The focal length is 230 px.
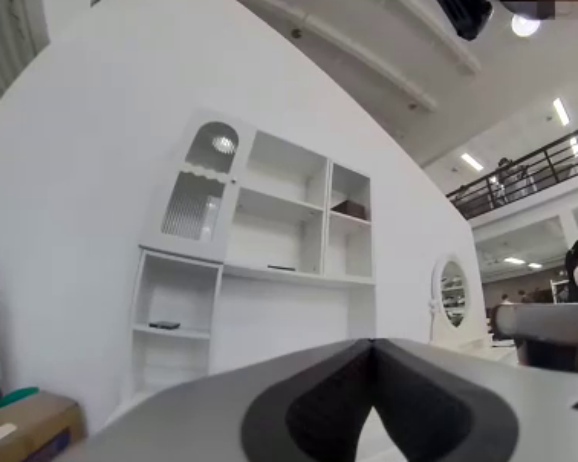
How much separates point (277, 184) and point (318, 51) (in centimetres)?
361.4

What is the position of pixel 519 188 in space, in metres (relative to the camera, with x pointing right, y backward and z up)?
(3.502, -2.417, 0.694)

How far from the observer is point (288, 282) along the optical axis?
1.061 metres

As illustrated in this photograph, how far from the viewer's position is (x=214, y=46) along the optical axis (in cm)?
135.6

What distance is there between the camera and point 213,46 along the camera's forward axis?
135.0 centimetres

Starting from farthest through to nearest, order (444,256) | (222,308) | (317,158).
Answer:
(444,256) → (317,158) → (222,308)

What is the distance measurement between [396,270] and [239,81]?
1.581 meters

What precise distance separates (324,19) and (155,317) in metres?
4.342

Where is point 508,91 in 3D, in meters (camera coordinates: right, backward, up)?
(3.765, -2.559, 2.648)

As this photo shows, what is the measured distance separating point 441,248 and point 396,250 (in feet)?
1.926

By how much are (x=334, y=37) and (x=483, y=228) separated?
4.127 m

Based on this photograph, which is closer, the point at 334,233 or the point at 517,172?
the point at 334,233

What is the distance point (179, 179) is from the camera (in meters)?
0.823

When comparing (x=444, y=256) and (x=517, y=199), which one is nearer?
(x=444, y=256)

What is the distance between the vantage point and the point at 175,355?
84.0 centimetres

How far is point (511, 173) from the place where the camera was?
2.601 metres

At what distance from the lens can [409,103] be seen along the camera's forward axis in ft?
12.552

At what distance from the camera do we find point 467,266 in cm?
174.4

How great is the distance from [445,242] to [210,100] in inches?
81.43

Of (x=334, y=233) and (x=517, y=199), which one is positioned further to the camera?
(x=517, y=199)

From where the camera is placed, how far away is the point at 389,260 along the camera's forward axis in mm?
1377

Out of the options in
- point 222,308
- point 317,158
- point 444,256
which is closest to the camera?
point 222,308

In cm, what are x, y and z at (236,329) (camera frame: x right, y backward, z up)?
(-23.4, -95.6, -41.2)
